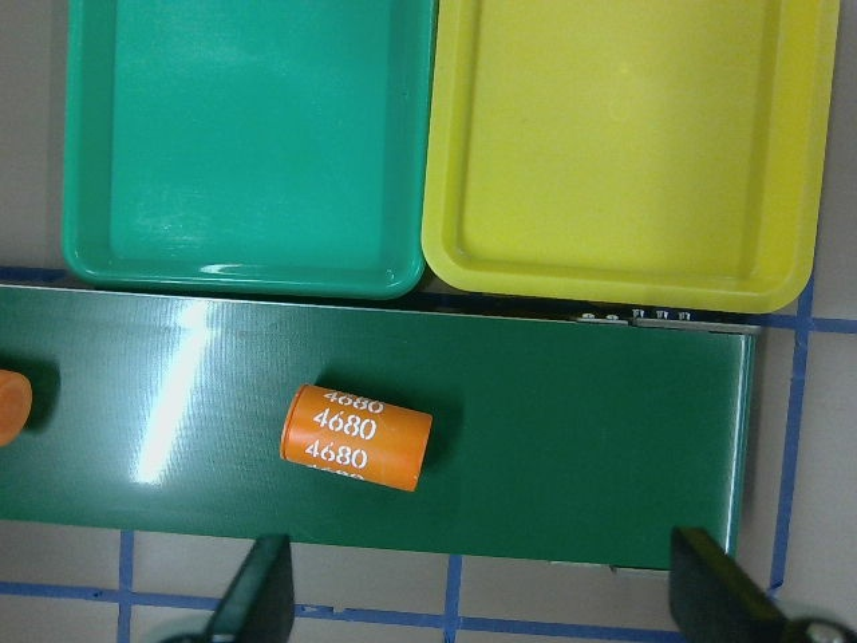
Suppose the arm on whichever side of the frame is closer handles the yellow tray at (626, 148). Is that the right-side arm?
Yes.
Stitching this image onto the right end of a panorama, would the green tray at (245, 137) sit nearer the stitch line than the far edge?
Yes.
